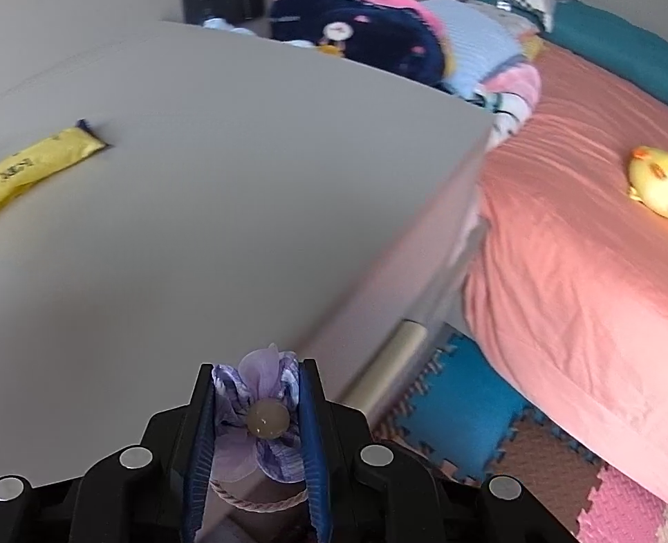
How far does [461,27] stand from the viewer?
83.6 centimetres

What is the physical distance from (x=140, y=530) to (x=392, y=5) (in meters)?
0.743

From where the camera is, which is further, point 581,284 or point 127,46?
point 581,284

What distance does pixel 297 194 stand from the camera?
257mm

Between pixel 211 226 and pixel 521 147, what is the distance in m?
0.795

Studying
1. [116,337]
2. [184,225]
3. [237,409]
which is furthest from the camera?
[184,225]

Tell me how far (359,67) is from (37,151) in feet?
1.001

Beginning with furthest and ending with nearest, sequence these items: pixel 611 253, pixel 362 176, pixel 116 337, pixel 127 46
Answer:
pixel 611 253 → pixel 127 46 → pixel 362 176 → pixel 116 337

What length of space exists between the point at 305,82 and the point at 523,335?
0.681 meters

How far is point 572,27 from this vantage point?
1.320m

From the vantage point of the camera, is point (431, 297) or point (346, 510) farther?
point (431, 297)

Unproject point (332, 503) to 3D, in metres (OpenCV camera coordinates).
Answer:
(0.001, 0.044, 0.072)

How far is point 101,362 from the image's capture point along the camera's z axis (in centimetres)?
17.3

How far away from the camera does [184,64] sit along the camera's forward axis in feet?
1.285

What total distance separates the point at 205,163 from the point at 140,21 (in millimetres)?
407

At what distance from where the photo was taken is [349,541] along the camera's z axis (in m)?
0.069

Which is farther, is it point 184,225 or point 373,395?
point 373,395

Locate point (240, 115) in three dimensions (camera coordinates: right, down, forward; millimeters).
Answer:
(-71, -125, 317)

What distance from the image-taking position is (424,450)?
2.925 feet

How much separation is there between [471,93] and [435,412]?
2.291 ft

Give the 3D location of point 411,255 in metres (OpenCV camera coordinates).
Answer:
(0.054, -0.011, 0.295)

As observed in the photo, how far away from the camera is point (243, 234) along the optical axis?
0.761ft

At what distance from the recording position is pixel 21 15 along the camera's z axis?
34.2 centimetres
